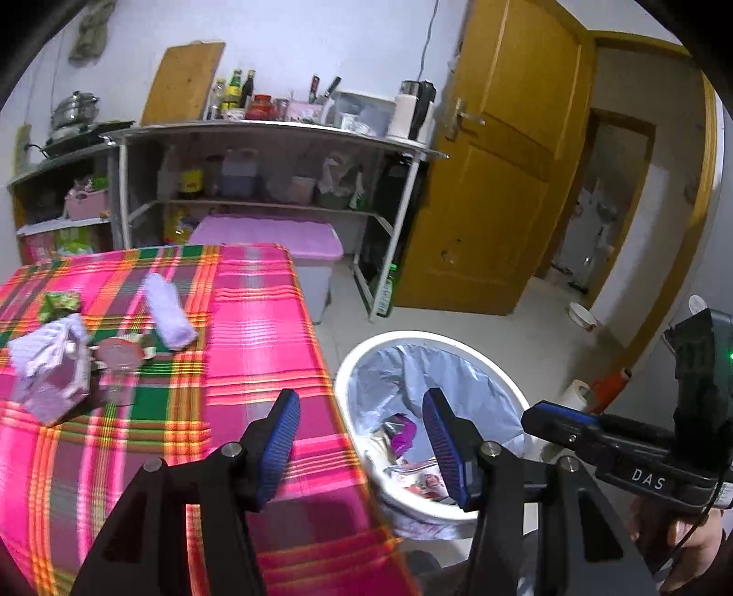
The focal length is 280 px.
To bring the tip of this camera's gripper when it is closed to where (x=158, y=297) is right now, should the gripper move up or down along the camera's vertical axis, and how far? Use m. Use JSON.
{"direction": "up", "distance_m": 0.058}

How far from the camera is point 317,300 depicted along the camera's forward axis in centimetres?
102.3

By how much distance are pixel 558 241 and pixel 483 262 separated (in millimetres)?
1770

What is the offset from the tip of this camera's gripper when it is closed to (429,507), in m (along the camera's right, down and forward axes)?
(0.051, 0.110, 0.050)

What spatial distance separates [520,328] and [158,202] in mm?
1993

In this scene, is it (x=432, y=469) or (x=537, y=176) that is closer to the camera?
(x=432, y=469)

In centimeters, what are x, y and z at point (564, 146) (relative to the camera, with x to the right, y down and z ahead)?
(100.9, -87.3, 93.9)

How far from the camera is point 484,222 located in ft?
3.768

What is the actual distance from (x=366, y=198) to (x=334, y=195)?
168 mm

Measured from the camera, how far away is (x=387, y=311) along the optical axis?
1.238m

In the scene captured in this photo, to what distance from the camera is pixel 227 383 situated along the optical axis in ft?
0.674

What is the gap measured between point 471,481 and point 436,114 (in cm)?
127.6

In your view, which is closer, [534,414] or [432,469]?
[534,414]

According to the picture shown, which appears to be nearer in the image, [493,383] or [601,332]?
[493,383]

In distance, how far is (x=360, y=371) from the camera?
318 mm

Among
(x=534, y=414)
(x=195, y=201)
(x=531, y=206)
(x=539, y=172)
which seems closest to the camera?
(x=534, y=414)

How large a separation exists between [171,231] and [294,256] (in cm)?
70.7

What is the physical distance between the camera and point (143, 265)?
0.307 meters

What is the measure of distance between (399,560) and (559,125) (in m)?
1.612

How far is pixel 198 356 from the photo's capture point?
0.716ft

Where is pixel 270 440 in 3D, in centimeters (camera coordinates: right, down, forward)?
(-3.0, 3.9, 8.3)

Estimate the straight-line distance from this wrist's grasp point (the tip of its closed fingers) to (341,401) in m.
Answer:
0.124

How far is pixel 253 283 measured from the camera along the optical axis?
0.331 metres

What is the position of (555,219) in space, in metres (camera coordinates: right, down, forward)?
(1.065, -0.558, 1.220)

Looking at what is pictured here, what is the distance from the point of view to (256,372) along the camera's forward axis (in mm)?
223

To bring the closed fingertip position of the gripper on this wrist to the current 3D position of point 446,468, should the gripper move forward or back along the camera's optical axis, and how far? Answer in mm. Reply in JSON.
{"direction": "back", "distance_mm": 50}

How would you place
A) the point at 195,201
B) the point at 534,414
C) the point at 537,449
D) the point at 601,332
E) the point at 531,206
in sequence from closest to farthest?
the point at 534,414 → the point at 537,449 → the point at 195,201 → the point at 531,206 → the point at 601,332
